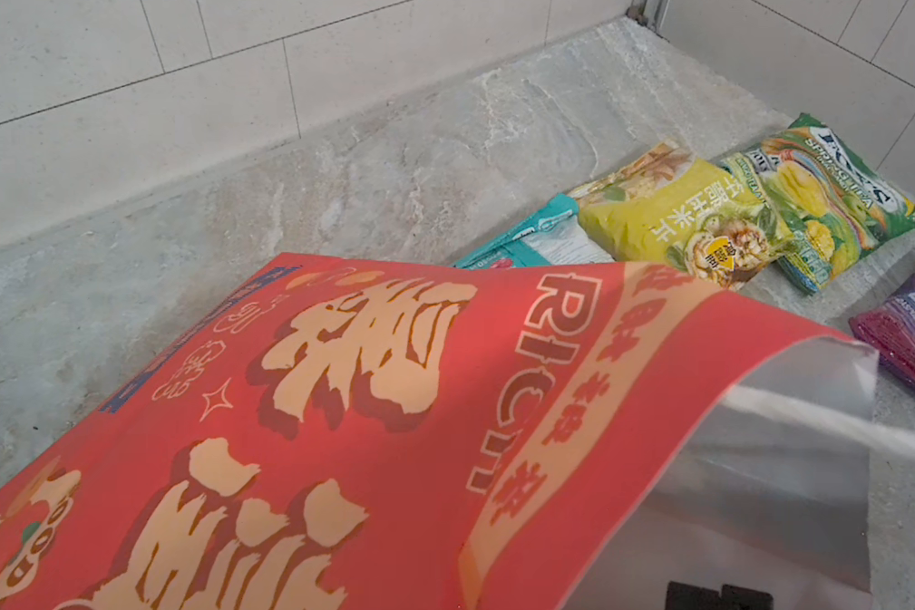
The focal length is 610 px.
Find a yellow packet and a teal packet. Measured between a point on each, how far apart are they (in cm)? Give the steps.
Yellow packet: pixel (672, 211), depth ≈ 46.5 cm
Teal packet: pixel (545, 242), depth ≈ 44.8 cm
Gap in the image plane ≈ 10.2 cm
Depth gap = 46.5 - 44.8 = 1.7 cm
Straight-line distance = √(gap in the image plane² + depth gap²) = √(10.2² + 1.7²) = 10.3 cm
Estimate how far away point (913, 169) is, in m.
0.64
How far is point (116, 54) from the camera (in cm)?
42.5
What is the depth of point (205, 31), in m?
0.45
